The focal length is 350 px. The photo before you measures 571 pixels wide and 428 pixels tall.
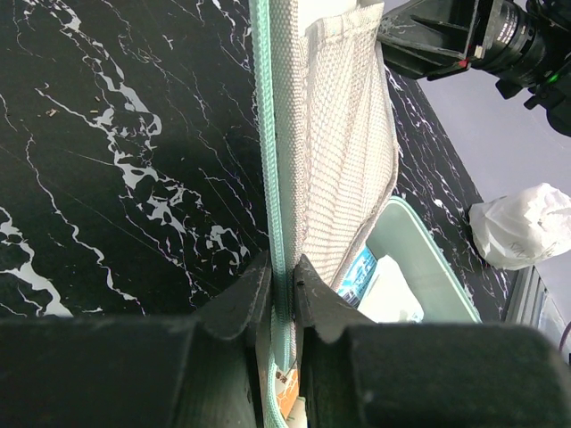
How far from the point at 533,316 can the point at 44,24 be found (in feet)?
2.87

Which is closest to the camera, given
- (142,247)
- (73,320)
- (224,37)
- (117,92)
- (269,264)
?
(73,320)

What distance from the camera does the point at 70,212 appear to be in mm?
239

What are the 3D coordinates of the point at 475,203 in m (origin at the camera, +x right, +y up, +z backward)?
(0.372, 0.027, -0.683)

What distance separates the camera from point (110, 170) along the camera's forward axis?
265mm

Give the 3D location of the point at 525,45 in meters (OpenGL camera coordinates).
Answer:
(0.218, 0.158, -0.315)

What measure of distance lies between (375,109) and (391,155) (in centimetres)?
5.4

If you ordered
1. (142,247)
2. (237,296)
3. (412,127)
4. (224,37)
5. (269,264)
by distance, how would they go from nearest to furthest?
(237,296) < (269,264) < (142,247) < (224,37) < (412,127)

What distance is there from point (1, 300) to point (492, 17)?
405mm

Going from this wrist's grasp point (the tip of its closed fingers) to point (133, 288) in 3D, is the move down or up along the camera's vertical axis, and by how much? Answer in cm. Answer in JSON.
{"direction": "down", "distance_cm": 3.2}

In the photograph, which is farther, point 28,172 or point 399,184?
point 399,184

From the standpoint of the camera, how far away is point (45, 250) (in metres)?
0.22

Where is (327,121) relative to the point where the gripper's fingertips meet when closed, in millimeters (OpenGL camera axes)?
(23, 68, -28)

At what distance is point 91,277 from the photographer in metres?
0.23

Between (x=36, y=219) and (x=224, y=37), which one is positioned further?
(x=224, y=37)

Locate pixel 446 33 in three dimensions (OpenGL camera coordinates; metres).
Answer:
(0.133, 0.154, -0.288)

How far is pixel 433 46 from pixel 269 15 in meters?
0.25

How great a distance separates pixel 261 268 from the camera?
12.3 cm

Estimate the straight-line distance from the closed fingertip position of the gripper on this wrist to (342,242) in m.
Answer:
0.09

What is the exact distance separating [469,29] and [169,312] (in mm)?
327

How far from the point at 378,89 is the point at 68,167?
24.1 centimetres

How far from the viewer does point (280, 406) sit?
23.4 cm

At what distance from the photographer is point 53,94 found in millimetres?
255

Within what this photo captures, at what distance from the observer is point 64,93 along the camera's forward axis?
260mm

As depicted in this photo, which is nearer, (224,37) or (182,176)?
(182,176)

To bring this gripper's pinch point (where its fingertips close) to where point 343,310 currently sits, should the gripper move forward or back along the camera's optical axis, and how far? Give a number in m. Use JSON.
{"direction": "back", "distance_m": 0.063}

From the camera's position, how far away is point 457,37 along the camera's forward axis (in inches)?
11.28
